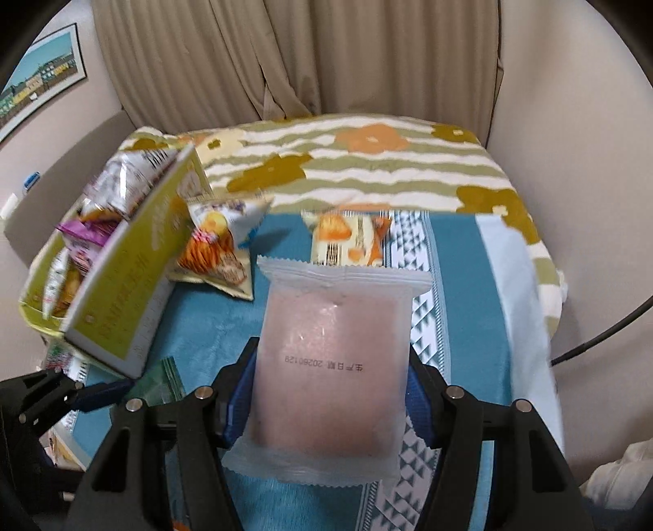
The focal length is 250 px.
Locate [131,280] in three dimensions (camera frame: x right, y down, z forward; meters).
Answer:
(-0.205, 0.001, 0.202)

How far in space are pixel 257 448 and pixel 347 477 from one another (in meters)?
0.04

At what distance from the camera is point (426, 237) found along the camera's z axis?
0.972 feet

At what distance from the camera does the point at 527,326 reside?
0.18 m

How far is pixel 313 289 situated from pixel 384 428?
6.5 cm

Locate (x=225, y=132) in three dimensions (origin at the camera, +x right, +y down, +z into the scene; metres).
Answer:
(-0.480, -0.692, 0.962)

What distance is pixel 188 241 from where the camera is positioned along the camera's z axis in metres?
0.30

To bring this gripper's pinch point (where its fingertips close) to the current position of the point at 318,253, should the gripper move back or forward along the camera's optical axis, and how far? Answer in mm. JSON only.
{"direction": "forward", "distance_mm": 100}

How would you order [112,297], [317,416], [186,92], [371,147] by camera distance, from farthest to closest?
[186,92] → [371,147] → [112,297] → [317,416]

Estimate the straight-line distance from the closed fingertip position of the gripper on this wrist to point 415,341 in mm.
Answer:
123

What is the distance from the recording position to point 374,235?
0.24 meters

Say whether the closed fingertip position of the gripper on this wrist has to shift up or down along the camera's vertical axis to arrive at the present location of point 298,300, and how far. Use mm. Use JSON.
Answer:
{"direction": "up", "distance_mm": 28}

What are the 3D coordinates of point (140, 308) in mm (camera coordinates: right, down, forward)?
(-207, 31, 220)

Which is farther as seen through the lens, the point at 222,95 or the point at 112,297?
the point at 222,95

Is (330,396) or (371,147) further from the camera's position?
(371,147)

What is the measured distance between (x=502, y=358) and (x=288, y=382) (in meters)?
0.21

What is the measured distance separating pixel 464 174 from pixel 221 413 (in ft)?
2.82

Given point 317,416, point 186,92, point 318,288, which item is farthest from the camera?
point 186,92

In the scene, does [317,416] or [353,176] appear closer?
[317,416]

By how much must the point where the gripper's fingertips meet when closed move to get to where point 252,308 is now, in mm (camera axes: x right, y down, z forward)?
(-82, -6, 130)

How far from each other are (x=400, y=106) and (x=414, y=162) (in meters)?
0.58

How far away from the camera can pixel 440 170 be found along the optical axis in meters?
0.69

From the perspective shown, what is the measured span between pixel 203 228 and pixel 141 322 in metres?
0.13

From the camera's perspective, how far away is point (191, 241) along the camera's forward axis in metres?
0.24

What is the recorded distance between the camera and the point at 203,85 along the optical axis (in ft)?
3.17

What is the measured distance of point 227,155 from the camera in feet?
2.93

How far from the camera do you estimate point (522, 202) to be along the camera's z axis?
0.56 meters
